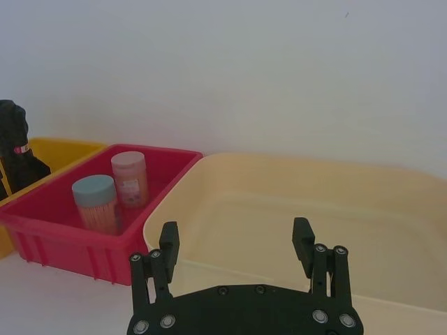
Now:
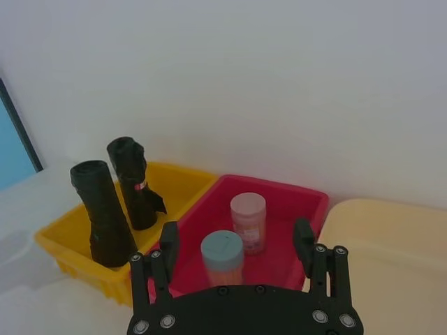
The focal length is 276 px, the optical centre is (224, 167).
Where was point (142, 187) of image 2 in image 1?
[23, 151]
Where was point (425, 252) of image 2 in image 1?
[274, 193]
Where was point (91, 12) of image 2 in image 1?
out of view
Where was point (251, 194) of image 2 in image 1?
[132, 152]
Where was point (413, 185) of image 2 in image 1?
[262, 138]
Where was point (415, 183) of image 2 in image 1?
[263, 137]
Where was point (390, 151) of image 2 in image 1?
[243, 111]
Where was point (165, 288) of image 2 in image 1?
on the gripper
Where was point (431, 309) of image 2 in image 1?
[272, 228]
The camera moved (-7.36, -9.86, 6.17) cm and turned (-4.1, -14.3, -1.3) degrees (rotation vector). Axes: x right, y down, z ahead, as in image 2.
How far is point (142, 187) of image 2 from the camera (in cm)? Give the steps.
Match in image 1: (23, 151)
Lens distortion: small
With the camera's turn undone = (23, 151) rotated by (4.1, 14.3, 1.3) degrees = (113, 131)
Parallax in y = 131 - 187 = -56 px
Pixels from centre = 131 - 167 = -36 px
Depth = (focal length * move down - pixels from centre * move ahead) / parallax = (276 * (-9.86) - (-36) * 6.17) / (-56) = (-2721.36 - (-222.12)) / (-56) = -2499.24 / (-56) = 44.6 cm
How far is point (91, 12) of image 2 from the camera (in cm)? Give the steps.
Match in image 1: out of view, so can't triangulate
Estimated depth ≈ 47.6 cm
